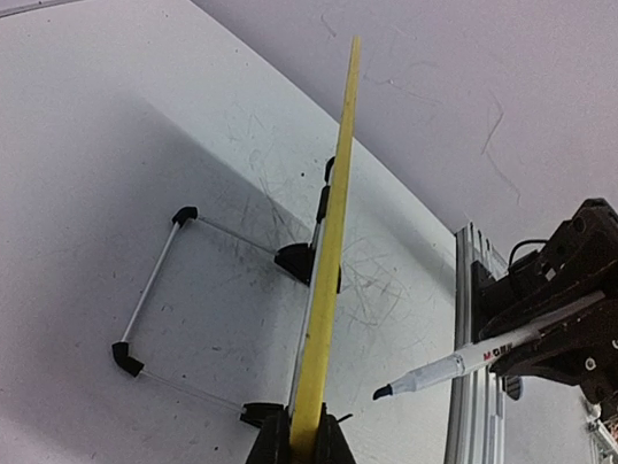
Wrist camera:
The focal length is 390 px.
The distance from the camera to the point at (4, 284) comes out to 20.3 centimeters.
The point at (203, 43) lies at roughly 53.8 centimeters from the camera.
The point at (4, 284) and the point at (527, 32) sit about 72.5 centimeters from each other.
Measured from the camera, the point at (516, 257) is 72.1 centimeters away.
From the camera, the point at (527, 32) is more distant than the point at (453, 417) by 9.8 centimeters.
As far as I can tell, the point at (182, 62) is 47.2 centimeters from the camera.
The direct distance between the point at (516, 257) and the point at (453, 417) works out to 43.4 centimeters.
